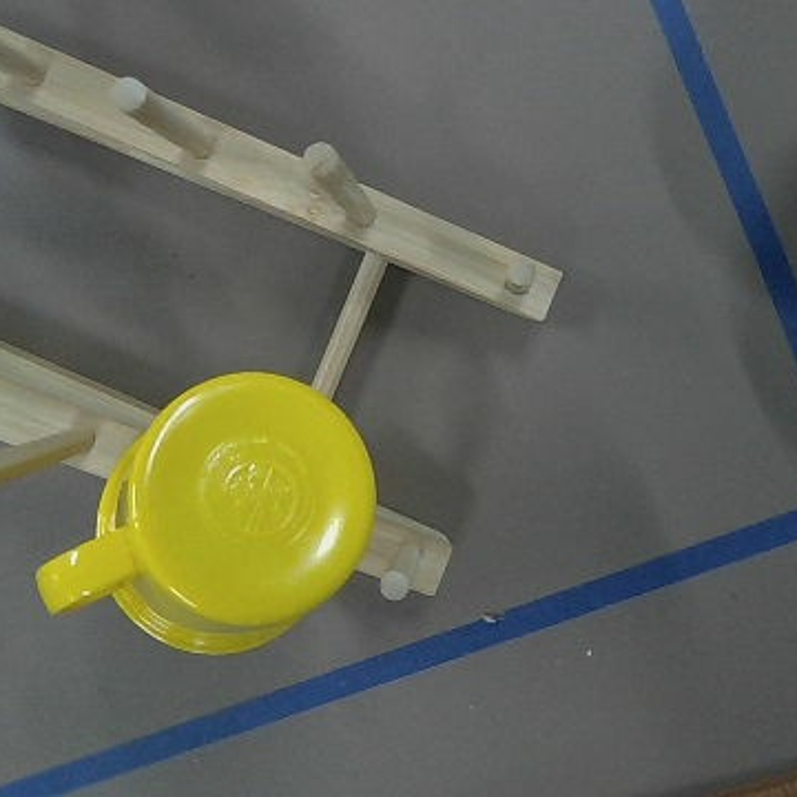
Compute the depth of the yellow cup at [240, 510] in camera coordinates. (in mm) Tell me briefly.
Its depth is about 268 millimetres.
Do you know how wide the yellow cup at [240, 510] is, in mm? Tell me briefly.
About 64 millimetres, judging by the image.
